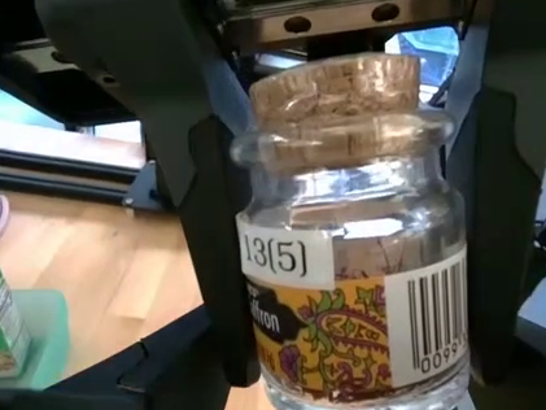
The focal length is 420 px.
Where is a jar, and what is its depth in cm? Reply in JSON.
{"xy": [352, 234], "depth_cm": 6.4}
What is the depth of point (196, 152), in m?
0.08
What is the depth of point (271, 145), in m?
0.07
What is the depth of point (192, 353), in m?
0.07
